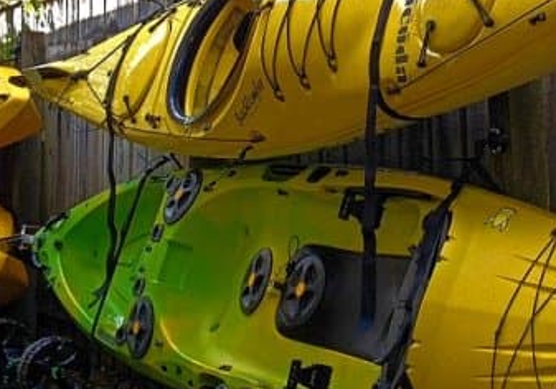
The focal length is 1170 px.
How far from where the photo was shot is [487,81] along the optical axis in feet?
9.78

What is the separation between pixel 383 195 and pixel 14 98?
133 inches

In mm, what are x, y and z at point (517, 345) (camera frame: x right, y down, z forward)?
(598, 378, 2896)

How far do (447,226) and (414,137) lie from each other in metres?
0.83

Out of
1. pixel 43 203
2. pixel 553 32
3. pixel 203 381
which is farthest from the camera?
pixel 43 203

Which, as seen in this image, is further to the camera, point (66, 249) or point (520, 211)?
point (66, 249)

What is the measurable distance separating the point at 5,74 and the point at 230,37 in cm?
283

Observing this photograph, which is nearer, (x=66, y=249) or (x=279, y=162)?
(x=279, y=162)

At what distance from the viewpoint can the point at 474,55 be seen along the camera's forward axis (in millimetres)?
2914

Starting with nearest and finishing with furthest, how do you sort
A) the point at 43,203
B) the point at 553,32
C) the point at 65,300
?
the point at 553,32
the point at 65,300
the point at 43,203

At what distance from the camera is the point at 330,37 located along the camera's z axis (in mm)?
3465

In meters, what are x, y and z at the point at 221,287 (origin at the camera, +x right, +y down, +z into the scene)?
(-0.21, 0.35, 4.40)

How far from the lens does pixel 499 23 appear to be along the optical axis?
284 centimetres

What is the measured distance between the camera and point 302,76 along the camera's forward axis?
3.59 metres

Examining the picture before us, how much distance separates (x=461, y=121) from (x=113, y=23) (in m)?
2.88

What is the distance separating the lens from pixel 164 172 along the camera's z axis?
5.34 meters

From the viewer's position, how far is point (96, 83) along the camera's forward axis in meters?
5.15

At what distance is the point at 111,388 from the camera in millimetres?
5718

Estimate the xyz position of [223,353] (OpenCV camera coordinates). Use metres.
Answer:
(-0.19, 0.55, 4.08)

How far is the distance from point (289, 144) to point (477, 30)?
46.7 inches

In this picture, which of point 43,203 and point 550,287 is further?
point 43,203

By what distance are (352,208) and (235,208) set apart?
2.59ft

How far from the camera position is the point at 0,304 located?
21.0 feet
